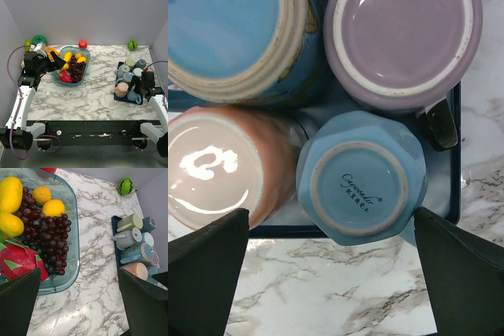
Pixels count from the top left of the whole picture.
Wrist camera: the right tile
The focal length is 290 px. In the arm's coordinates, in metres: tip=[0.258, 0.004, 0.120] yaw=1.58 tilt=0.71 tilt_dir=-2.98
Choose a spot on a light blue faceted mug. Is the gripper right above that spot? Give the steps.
Light blue faceted mug: pixel (361, 179)
Where the gripper would land: (330, 215)
Error right in the image ≈ 0.016 m
Error up in the image ≈ 0.020 m
Image right, in the arm's axes = (cos(yaw), sin(yaw)) = (cos(1.58), sin(1.58)) = (-0.009, 1.000)
Image up, in the arm's axes = (-sin(yaw), cos(yaw)) = (-1.000, -0.009)
Move = error right * image right + error up * image up = 0.016 * (-0.009, 1.000) + 0.020 * (-1.000, -0.009) = (-0.020, 0.016) m
New position = tip + move = (0.258, 0.004) + (-0.020, 0.016) = (0.238, 0.020) m
Distance to move = sqrt((-0.020)^2 + 0.016^2) = 0.026 m
Lined up (within 0.02 m)? 0.026 >= 0.02, so no
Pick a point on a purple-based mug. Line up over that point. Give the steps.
Purple-based mug: pixel (402, 44)
Where the gripper would land: (330, 215)
Error right in the image ≈ 0.037 m
Error up in the image ≈ 0.087 m
Image right, in the arm's axes = (cos(yaw), sin(yaw)) = (cos(1.58), sin(1.58)) = (-0.009, 1.000)
Image up, in the arm's axes = (-sin(yaw), cos(yaw)) = (-1.000, -0.009)
Move = error right * image right + error up * image up = 0.037 * (-0.009, 1.000) + 0.087 * (-1.000, -0.009) = (-0.087, 0.036) m
New position = tip + move = (0.258, 0.004) + (-0.087, 0.036) = (0.171, 0.040) m
Distance to move = sqrt((-0.087)^2 + 0.036^2) = 0.094 m
Lined up to begin with (within 0.02 m)? 0.094 >= 0.02, so no
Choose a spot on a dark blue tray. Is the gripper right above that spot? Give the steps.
Dark blue tray: pixel (281, 231)
Where the gripper would land: (330, 215)
Error right in the image ≈ -0.065 m
Error up in the image ≈ -0.049 m
Image right, in the arm's axes = (cos(yaw), sin(yaw)) = (cos(1.58), sin(1.58)) = (-0.009, 1.000)
Image up, in the arm's axes = (-sin(yaw), cos(yaw)) = (-1.000, -0.009)
Move = error right * image right + error up * image up = -0.065 * (-0.009, 1.000) + (-0.049) * (-1.000, -0.009) = (0.050, -0.065) m
New position = tip + move = (0.258, 0.004) + (0.050, -0.065) = (0.308, -0.061) m
Distance to move = sqrt(0.050^2 + (-0.065)^2) = 0.082 m
Lined up (within 0.02 m)? 0.082 >= 0.02, so no
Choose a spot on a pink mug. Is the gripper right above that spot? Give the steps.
Pink mug: pixel (208, 168)
Where the gripper would land: (330, 215)
Error right in the image ≈ -0.075 m
Error up in the image ≈ 0.022 m
Image right, in the arm's axes = (cos(yaw), sin(yaw)) = (cos(1.58), sin(1.58)) = (-0.009, 1.000)
Image up, in the arm's axes = (-sin(yaw), cos(yaw)) = (-1.000, -0.009)
Move = error right * image right + error up * image up = -0.075 * (-0.009, 1.000) + 0.022 * (-1.000, -0.009) = (-0.021, -0.075) m
New position = tip + move = (0.258, 0.004) + (-0.021, -0.075) = (0.237, -0.071) m
Distance to move = sqrt((-0.021)^2 + (-0.075)^2) = 0.078 m
Lined up (within 0.02 m)? 0.078 >= 0.02, so no
